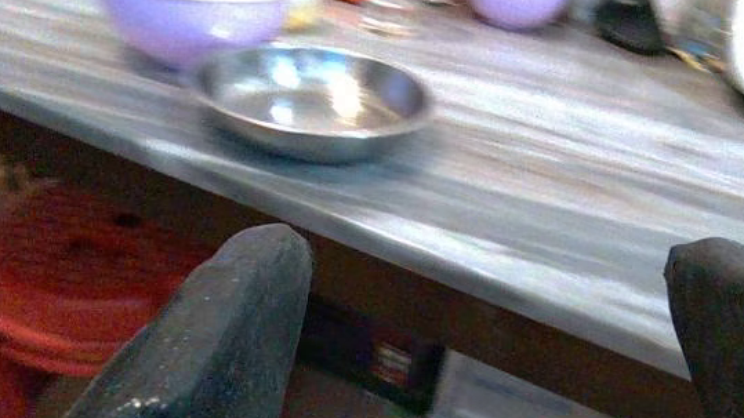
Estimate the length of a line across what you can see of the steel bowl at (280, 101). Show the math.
Actual size ≈ 13.5 cm
Edge pixels: (195, 95), (430, 114)
Apparent size = sqrt((430 - 195)^2 + (114 - 95)^2) = 236 px
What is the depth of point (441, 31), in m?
0.63
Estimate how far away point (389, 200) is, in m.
0.30
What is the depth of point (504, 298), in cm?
26.3
